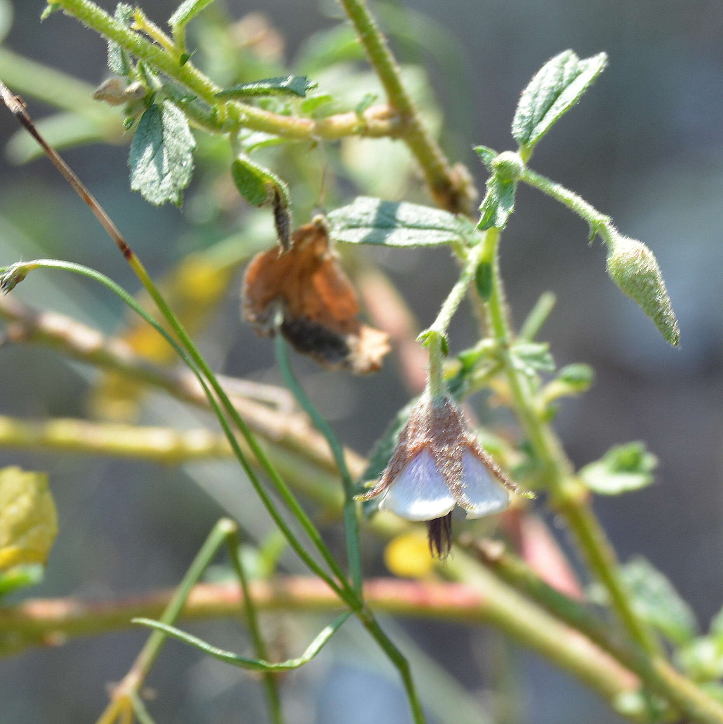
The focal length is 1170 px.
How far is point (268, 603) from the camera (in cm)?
11.5
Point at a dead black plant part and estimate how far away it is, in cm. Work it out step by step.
Position in the image: (312, 303)
Opposite edges: (264, 251), (372, 371)
Size in the image = √((372 − 264)² + (371 − 251)²) = 161 px
Real size ≈ 1.3 cm
Distance = focal length × real size / size in the image = 1170 × 1.3 / 161 = 9.4 cm
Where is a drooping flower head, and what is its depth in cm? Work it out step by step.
Position in the image: (440, 472)
Opposite edges: (425, 392), (446, 554)
Size in the image = √((446 − 425)² + (554 − 392)²) = 163 px
Real size ≈ 1.0 cm
Distance = focal length × real size / size in the image = 1170 × 1.0 / 163 = 7.2 cm
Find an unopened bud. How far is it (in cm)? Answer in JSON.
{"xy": [642, 282], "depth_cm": 7.2}
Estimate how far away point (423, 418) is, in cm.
7.6
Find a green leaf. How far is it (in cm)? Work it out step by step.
Position in the image: (244, 661)
Opposite edges: (132, 622), (320, 648)
Size in the image = √((320 − 132)² + (648 − 622)²) = 190 px
Real size ≈ 1.2 cm
Distance = focal length × real size / size in the image = 1170 × 1.2 / 190 = 7.4 cm
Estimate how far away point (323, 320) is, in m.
0.092
